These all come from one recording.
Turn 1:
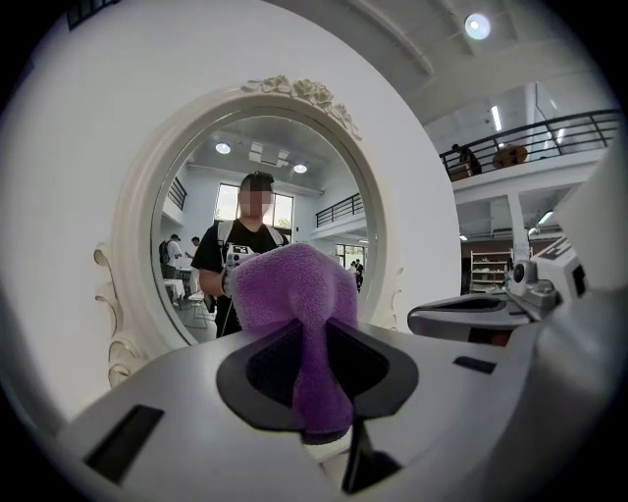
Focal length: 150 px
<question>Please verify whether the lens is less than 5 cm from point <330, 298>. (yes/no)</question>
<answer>No</answer>
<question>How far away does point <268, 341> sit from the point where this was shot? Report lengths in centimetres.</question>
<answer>Approximately 7.2 cm</answer>
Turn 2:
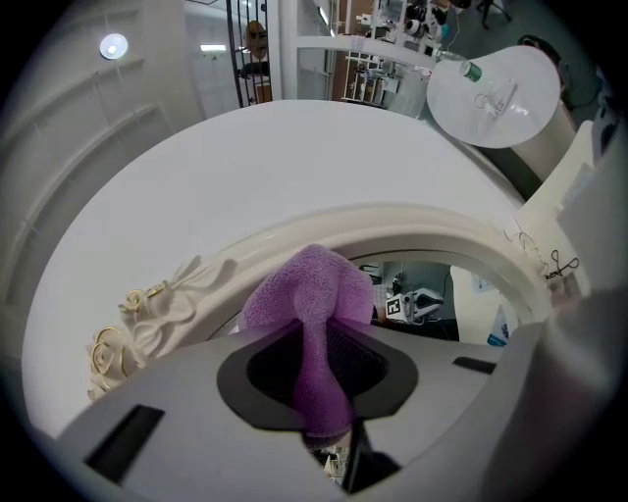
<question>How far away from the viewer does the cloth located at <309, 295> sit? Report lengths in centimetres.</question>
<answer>Approximately 10.0 cm</answer>
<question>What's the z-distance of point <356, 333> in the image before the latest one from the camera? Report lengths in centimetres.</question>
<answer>Approximately 8.0 cm</answer>
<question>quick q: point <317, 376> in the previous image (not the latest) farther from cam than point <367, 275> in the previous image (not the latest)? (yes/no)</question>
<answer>No</answer>
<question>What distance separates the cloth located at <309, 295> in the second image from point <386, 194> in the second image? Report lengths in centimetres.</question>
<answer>Approximately 14.2 cm</answer>
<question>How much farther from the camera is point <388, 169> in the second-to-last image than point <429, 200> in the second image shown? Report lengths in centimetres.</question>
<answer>21.4 cm</answer>
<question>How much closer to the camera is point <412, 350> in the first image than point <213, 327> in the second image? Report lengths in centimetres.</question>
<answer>4.5 cm</answer>
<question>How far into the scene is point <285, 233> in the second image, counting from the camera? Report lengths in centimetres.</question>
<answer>Approximately 12.1 cm</answer>
